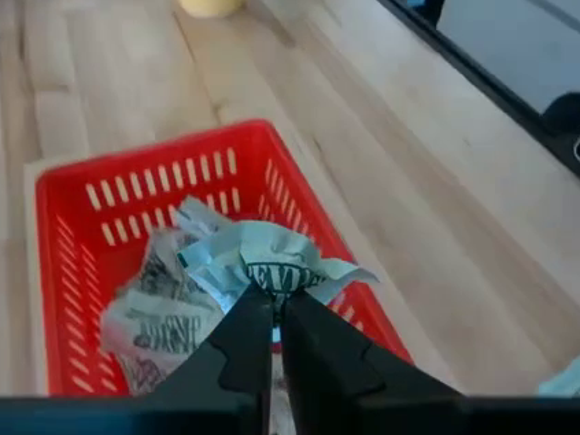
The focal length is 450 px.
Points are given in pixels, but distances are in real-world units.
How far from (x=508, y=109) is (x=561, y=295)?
0.151 m

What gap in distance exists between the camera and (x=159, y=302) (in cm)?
18.0

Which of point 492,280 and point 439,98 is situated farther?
point 439,98

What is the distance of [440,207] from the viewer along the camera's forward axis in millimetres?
270

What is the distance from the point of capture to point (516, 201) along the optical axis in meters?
0.277

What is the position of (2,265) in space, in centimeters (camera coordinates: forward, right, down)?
(22.2, -15.6, 2.6)

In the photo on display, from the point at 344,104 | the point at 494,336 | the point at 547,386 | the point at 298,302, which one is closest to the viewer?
the point at 298,302

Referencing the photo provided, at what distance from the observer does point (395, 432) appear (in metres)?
0.047

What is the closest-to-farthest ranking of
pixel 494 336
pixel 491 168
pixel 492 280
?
pixel 494 336 < pixel 492 280 < pixel 491 168

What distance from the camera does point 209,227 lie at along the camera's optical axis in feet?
0.681

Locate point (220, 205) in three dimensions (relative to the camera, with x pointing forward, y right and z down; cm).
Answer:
(23.9, -3.9, -0.7)

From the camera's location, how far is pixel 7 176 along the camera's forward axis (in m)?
0.264

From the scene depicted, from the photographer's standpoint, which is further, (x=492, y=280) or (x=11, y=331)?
(x=492, y=280)

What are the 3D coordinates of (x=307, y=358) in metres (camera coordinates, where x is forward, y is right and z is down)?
(0.078, 0.003, 0.025)

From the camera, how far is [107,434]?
0.108ft

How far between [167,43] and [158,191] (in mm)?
210

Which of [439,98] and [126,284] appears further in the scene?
[439,98]

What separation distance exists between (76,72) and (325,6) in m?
0.237

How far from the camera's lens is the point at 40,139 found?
0.944 ft

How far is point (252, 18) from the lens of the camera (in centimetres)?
40.7

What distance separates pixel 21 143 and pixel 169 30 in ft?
0.562

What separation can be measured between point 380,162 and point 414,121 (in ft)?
0.169

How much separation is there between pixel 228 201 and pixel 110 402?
0.683 ft
